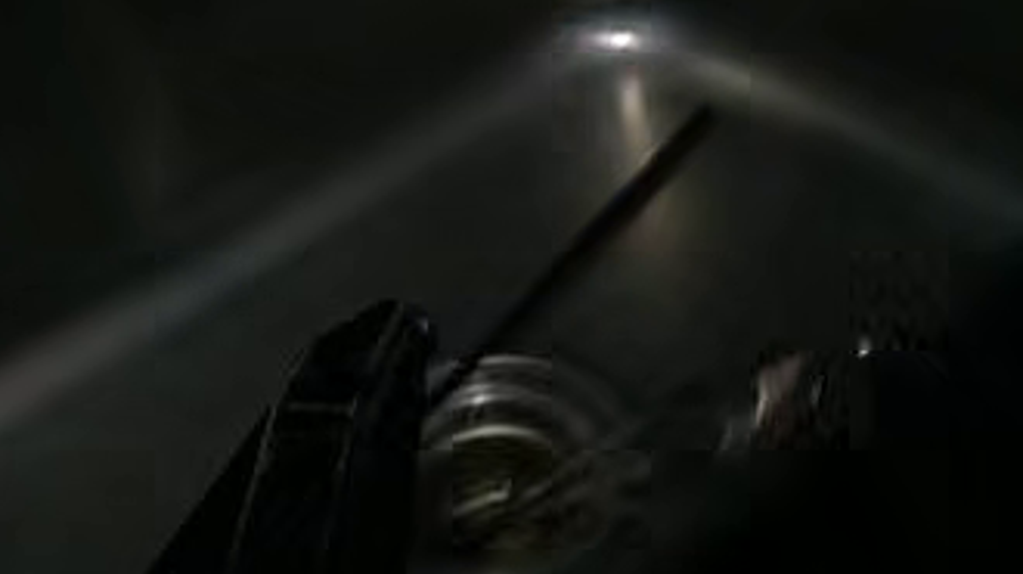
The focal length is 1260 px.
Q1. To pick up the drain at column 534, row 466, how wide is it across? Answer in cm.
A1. 9.0

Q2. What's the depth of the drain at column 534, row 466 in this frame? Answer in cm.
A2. 47.4

